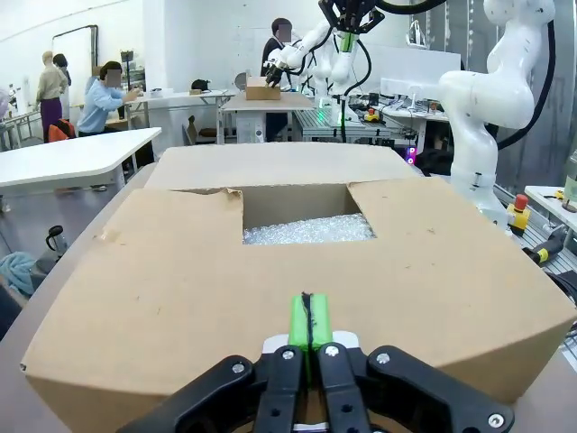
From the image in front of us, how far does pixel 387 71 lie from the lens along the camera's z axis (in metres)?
2.097

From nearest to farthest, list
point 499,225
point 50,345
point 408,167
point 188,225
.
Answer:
point 50,345
point 188,225
point 408,167
point 499,225

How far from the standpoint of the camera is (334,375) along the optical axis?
9.5 centimetres

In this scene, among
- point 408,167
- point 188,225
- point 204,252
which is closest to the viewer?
point 204,252

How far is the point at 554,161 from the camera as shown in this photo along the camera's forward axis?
241.9cm

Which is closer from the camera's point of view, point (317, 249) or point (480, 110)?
point (317, 249)

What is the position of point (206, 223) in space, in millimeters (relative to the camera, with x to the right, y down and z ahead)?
(-66, 2, 265)

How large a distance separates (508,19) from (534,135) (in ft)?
9.677

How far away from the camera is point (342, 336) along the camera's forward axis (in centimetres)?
12.1

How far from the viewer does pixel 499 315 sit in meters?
0.163

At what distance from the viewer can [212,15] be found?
424.3cm

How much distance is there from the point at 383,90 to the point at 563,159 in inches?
79.04

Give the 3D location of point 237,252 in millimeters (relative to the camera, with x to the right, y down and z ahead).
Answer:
(-34, 22, 227)

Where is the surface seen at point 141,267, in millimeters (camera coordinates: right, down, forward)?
(-99, 32, 207)

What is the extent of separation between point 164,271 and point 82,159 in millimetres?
935

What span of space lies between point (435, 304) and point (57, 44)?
21.376ft

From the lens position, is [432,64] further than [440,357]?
Yes

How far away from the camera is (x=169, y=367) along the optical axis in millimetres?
137

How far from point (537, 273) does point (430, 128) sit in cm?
237.0

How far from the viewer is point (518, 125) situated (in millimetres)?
524

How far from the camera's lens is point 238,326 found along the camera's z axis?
16.4 cm

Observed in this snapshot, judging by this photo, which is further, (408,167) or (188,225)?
(408,167)

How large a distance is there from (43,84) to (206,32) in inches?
99.76
